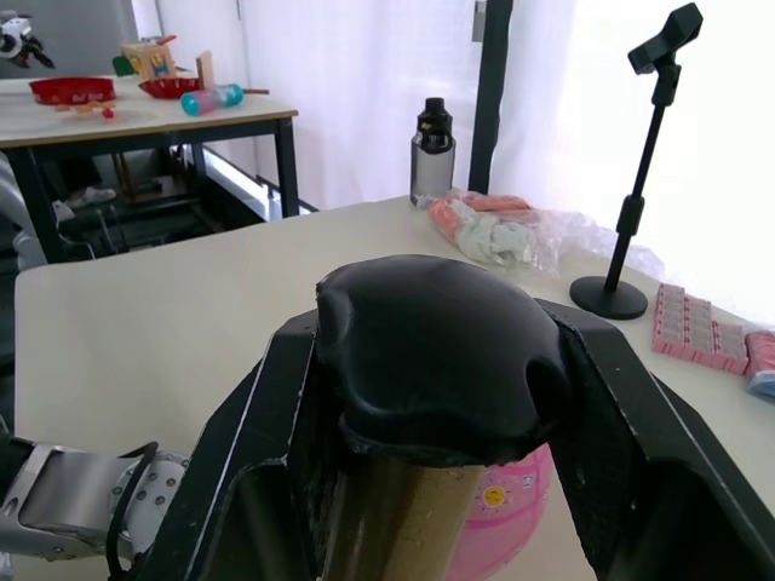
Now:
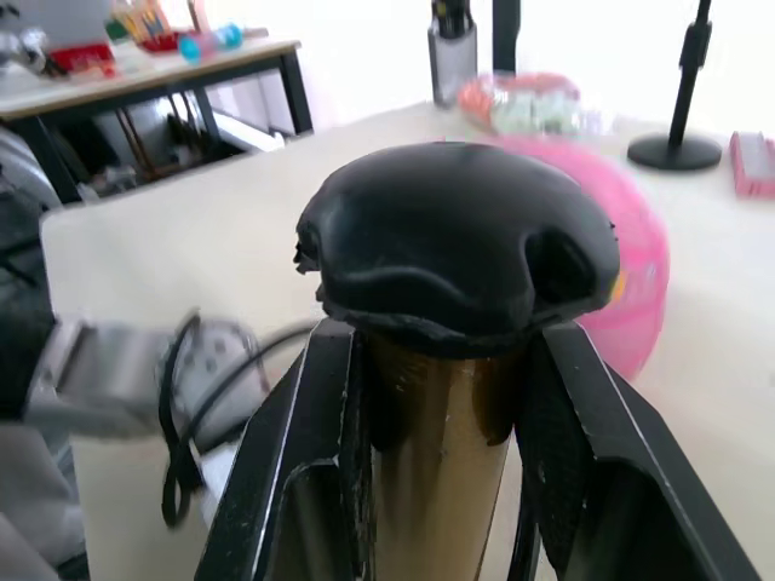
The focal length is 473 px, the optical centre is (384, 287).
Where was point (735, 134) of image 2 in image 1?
[661, 287]
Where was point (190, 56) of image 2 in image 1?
[190, 109]
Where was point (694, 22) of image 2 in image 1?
[631, 194]
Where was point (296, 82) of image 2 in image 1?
[287, 148]
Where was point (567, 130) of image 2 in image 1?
[520, 260]
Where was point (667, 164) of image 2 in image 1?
[601, 310]
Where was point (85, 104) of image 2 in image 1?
[79, 141]
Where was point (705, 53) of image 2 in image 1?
[637, 224]
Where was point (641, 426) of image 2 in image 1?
on the gripper
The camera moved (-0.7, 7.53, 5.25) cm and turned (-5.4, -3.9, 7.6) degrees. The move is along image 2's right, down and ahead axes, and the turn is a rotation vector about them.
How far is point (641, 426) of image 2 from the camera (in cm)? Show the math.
In image 1: it moves with the camera, so can't triangulate
Depth ≈ 6.2 cm
